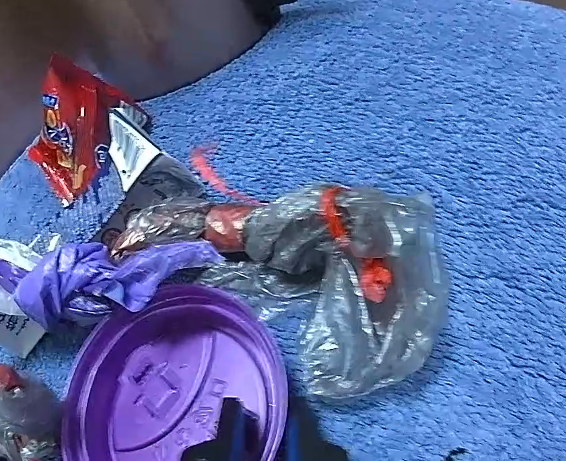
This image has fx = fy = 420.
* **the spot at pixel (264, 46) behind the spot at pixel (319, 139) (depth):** 9 centimeters
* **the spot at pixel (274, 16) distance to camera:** 28 centimeters
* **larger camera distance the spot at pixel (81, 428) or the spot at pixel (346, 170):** The spot at pixel (346, 170)
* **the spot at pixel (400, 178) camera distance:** 18 centimeters
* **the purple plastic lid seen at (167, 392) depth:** 14 centimeters
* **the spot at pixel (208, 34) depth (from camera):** 25 centimeters
